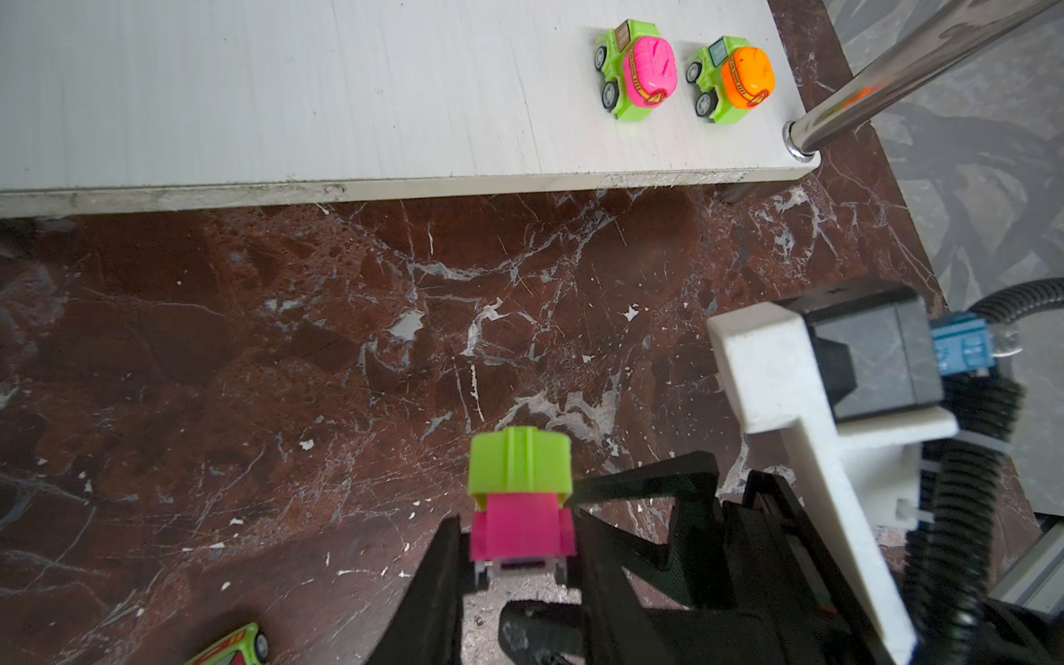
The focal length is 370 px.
how wide would u say the pink load at (648, 61) is
No need to be exact. Approx. 3 cm
